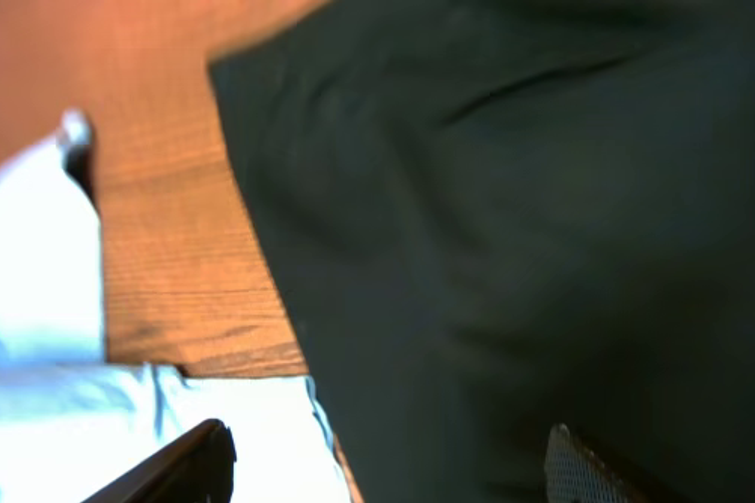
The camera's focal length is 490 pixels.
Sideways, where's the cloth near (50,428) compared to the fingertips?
Left: 18.0 cm.
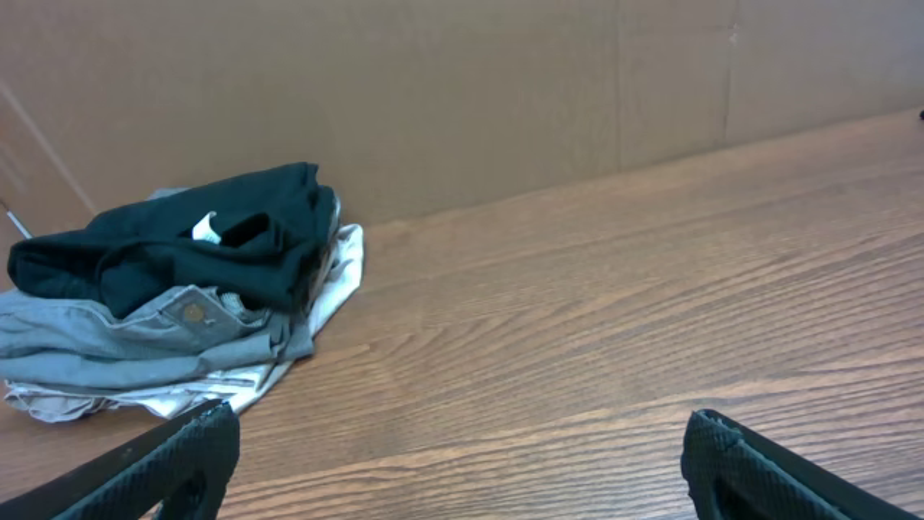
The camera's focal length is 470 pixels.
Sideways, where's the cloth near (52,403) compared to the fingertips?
Left: 32.5 cm.
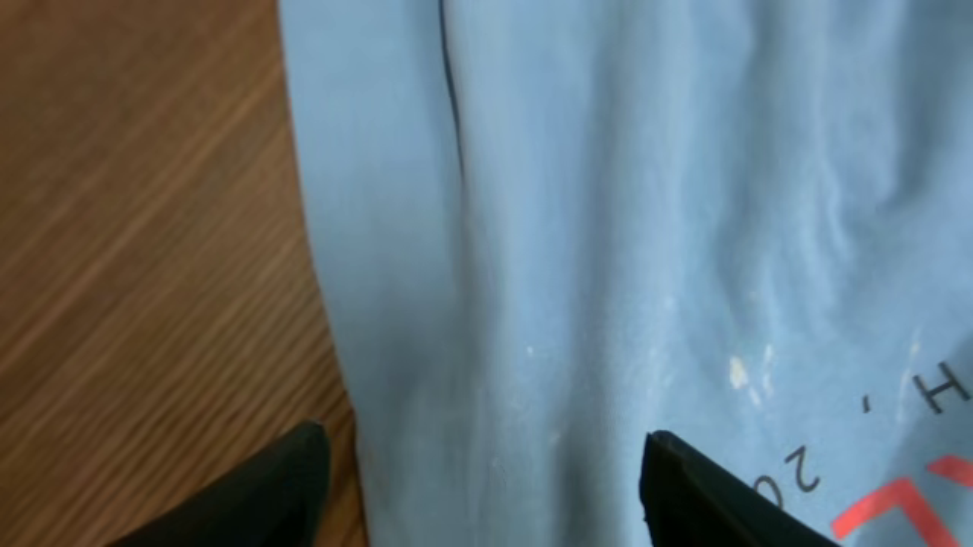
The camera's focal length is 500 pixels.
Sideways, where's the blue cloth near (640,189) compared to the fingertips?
Right: 5.6 cm.
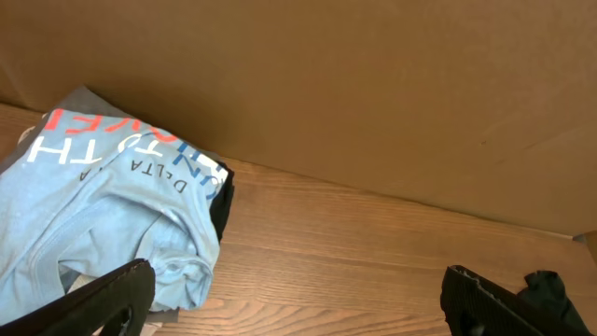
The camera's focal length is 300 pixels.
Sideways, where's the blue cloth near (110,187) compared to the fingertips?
Left: 19.6 cm.
